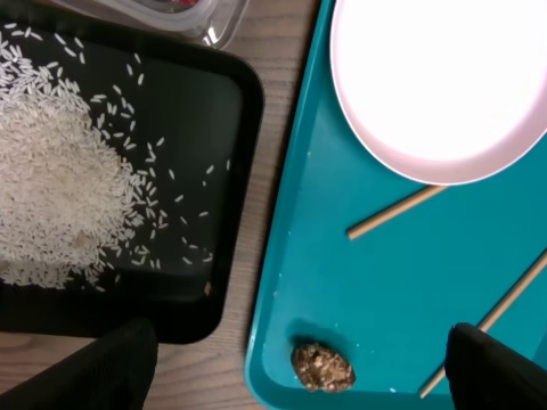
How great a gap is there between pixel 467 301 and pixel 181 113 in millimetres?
286

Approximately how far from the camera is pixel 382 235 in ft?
0.95

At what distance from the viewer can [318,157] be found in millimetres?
267

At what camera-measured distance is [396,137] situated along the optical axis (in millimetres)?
265

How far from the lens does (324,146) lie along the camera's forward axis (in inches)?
10.46

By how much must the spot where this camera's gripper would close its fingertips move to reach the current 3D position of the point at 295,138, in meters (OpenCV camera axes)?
(0.009, -0.079, 0.154)

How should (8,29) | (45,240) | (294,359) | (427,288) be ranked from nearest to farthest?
(8,29) → (45,240) → (294,359) → (427,288)

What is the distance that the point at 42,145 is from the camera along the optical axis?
23.8cm

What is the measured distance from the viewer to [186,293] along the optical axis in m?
0.28

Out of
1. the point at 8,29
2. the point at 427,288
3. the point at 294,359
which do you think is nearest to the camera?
the point at 8,29

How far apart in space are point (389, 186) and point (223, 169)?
0.12 m

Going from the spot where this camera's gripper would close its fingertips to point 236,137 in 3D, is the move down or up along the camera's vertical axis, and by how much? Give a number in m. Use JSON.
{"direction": "up", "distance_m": 0.080}

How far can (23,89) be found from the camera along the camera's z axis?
9.12 inches

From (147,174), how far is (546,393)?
0.24 m

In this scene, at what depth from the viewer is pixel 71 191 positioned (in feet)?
0.81

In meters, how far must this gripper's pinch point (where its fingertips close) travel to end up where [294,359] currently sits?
0.21

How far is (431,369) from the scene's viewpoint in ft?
1.10

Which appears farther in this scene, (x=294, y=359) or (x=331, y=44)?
(x=294, y=359)

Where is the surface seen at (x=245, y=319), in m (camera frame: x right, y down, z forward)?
(-0.022, 0.091, 0.298)

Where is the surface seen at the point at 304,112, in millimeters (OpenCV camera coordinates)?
(21, -62, 247)

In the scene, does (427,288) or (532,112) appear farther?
(427,288)

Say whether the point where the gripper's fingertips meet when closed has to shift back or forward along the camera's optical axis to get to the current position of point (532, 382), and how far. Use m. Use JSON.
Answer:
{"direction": "back", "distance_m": 0.035}

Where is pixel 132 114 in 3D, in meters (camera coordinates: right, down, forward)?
(-0.089, -0.058, 0.243)

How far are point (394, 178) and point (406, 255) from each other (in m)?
0.07

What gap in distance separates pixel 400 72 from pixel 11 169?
26.0cm

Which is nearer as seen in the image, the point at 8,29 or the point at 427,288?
the point at 8,29

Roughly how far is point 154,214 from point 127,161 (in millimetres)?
40
